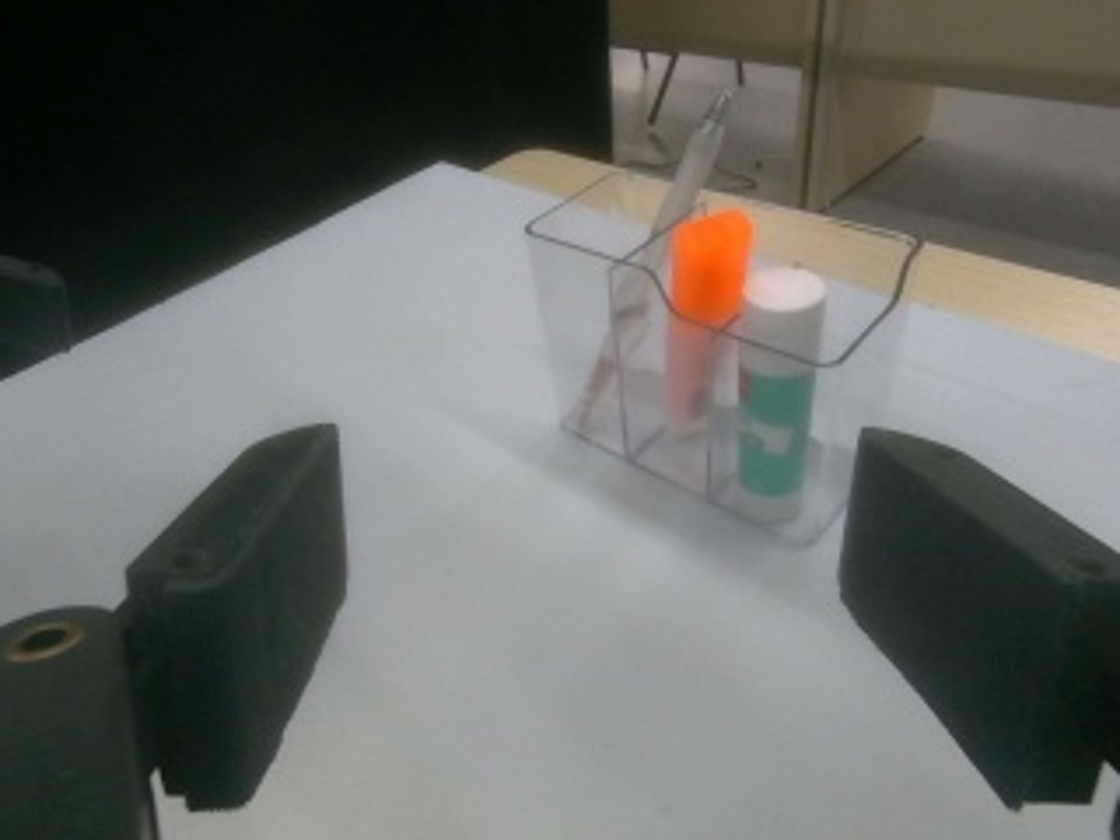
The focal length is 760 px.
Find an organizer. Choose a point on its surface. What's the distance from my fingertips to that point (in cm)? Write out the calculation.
Where the fingertips would meet: pixel (584, 464), depth ≈ 11.2 cm
Organizer: pixel (757, 453), depth ≈ 27.0 cm
Ahead = object depth - fingertip depth = 27.0 - 11.2 = 15.8 cm
Right of the fingertips ≈ 7.4 cm
Down from the fingertips ≈ 0.5 cm
Straight-line distance = sqrt(ahead^2 + right^2 + down^2) = sqrt(15.8^2 + 7.4^2 + 0.5^2) = 17.5 cm
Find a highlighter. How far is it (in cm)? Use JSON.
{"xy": [712, 239], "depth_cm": 24.2}
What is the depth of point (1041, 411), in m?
0.32
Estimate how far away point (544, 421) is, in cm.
36.0
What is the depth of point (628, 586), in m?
0.28
